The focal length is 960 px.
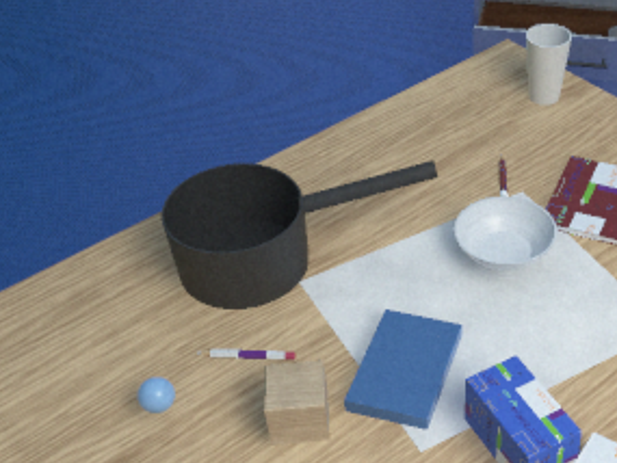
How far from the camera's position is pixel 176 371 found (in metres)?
1.12

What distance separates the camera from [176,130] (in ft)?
9.53

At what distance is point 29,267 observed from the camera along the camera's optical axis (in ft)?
8.24

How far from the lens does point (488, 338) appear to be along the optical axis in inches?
43.64

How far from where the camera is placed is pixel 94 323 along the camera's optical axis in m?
1.20

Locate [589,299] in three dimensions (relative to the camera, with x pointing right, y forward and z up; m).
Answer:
(0.342, 1.137, -0.082)

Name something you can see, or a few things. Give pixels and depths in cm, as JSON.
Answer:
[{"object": "box", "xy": [403, 368], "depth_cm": 106.2}, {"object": "block", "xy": [297, 403], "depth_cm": 99.0}, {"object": "pot", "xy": [254, 219], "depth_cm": 130.6}]

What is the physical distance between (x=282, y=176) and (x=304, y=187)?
12.9 cm

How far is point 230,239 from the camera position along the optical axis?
50.51 inches

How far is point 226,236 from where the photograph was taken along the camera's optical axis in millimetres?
1287

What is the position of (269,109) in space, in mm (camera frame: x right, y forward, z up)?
(-113, 2949, 366)

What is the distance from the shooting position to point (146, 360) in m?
1.14
